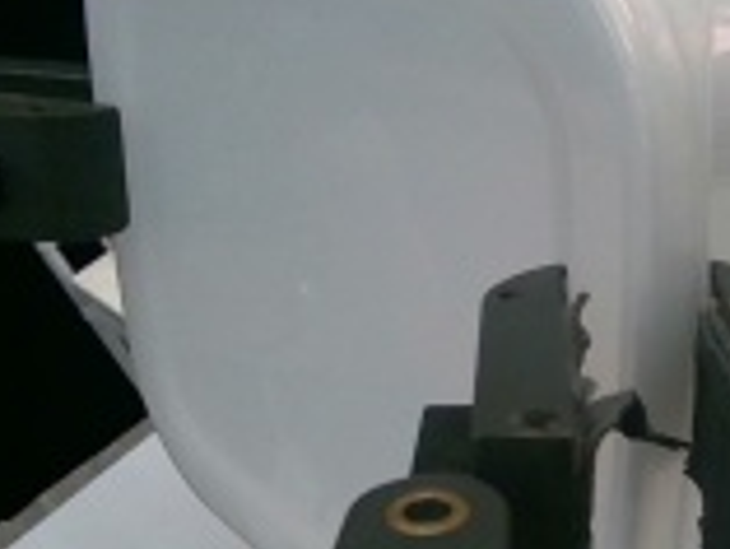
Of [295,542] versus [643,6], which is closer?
[643,6]

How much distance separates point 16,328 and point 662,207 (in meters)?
1.22

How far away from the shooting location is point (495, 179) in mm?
120

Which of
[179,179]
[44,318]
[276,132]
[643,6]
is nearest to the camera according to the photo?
[643,6]

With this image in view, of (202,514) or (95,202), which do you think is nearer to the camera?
(95,202)

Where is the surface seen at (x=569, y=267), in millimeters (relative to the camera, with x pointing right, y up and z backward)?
(23, 1, -110)

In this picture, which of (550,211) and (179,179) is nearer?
(550,211)

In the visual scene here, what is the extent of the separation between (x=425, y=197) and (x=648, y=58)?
0.05 meters

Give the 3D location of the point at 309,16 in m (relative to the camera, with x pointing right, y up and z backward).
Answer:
(-0.007, 0.037, -0.149)

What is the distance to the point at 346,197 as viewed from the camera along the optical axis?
0.518 ft

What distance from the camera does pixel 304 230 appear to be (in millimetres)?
170

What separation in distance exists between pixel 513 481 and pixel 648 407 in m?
0.04

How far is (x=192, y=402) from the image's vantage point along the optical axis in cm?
21.1

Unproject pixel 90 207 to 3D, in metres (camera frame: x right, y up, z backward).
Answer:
(-0.048, 0.012, -0.192)

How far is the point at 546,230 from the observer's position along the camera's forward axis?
113 mm

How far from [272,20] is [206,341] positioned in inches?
2.73

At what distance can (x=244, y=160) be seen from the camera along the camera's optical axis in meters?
0.18

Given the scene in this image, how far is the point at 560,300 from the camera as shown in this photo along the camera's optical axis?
0.10 metres

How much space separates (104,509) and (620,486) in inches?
19.82

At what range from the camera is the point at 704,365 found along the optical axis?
0.09 metres

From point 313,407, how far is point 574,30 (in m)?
0.10

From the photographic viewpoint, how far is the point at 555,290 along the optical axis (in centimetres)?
10.0

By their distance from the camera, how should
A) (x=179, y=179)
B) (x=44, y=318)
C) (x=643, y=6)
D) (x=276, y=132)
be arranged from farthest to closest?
(x=44, y=318)
(x=179, y=179)
(x=276, y=132)
(x=643, y=6)
